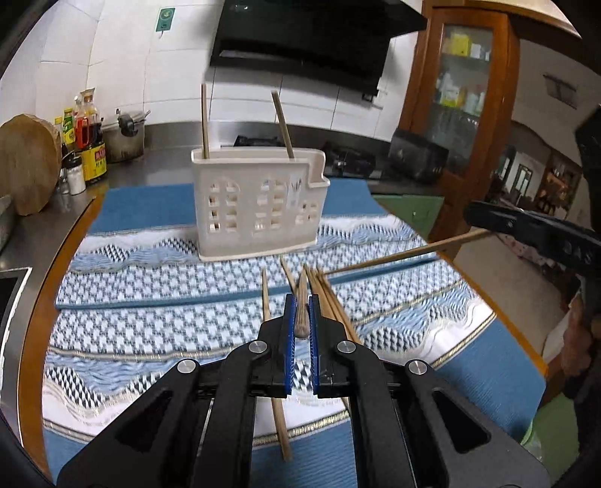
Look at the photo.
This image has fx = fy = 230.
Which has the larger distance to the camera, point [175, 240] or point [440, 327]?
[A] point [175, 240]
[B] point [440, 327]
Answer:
[A]
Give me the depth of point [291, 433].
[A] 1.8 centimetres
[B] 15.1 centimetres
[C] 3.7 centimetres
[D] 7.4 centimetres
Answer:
[B]
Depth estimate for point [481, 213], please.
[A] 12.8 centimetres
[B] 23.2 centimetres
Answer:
[A]
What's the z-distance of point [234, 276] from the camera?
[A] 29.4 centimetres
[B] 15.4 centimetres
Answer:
[A]
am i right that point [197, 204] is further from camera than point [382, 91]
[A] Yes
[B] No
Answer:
[B]
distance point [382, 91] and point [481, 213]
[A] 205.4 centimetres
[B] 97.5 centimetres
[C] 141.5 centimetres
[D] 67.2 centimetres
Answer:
[C]
